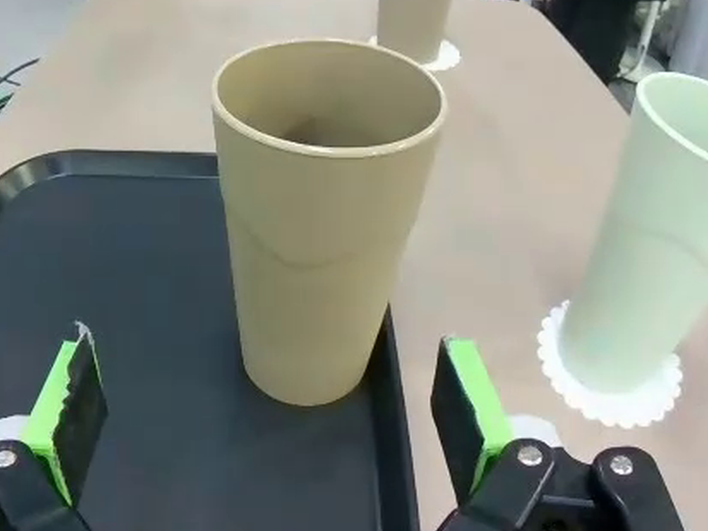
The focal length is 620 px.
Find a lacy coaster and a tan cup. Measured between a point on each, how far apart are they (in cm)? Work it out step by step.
Lacy coaster: pixel (609, 393), depth ≈ 28.7 cm
Tan cup: pixel (326, 218), depth ≈ 20.2 cm
Difference in the image plane ≈ 19.5 cm
Depth difference = 28.7 - 20.2 = 8.5 cm
Distance = √(difference in the image plane² + depth difference²) = √(19.5² + 8.5²) = 21.3 cm
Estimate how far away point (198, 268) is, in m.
0.36
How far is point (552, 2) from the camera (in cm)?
203.7
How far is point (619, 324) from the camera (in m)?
0.26
